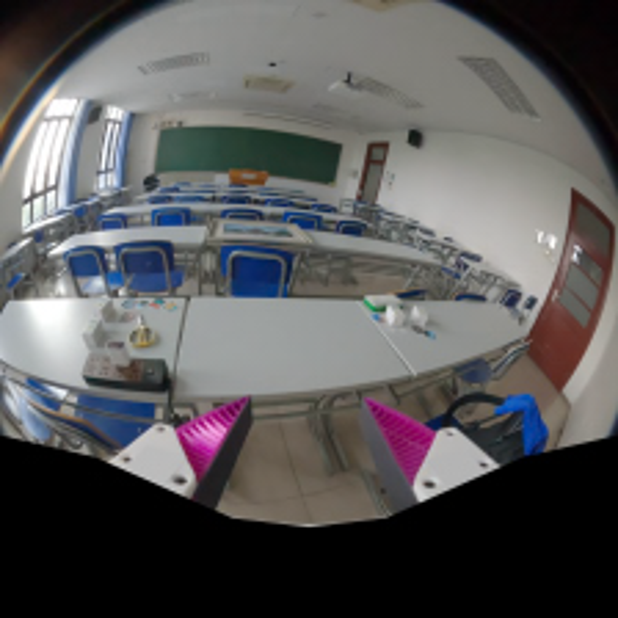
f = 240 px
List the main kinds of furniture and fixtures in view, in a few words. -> Desks, blue chairs, chalkboard, windows, doors
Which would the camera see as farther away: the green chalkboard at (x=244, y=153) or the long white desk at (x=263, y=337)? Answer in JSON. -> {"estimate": "green chalkboard"}
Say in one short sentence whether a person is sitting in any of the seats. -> No, nobody is sitting in the seats.
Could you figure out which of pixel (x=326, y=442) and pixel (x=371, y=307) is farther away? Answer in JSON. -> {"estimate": "pixel (x=326, y=442)"}
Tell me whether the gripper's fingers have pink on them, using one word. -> Yes
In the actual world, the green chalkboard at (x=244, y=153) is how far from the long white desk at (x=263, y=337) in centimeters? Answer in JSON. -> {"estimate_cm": 706.7}
